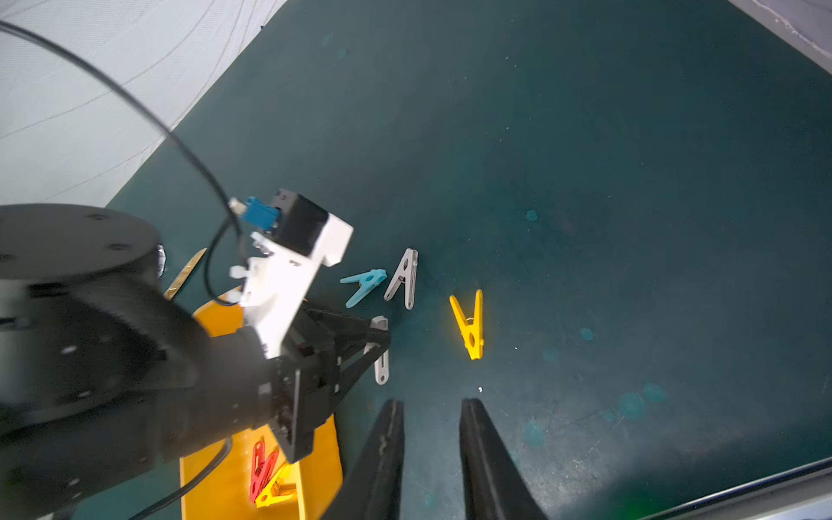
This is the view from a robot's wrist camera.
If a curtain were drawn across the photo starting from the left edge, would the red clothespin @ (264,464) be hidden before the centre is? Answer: yes
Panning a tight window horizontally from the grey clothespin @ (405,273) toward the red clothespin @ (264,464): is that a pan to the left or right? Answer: left
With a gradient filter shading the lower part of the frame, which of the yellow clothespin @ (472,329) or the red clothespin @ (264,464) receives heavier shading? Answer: the red clothespin
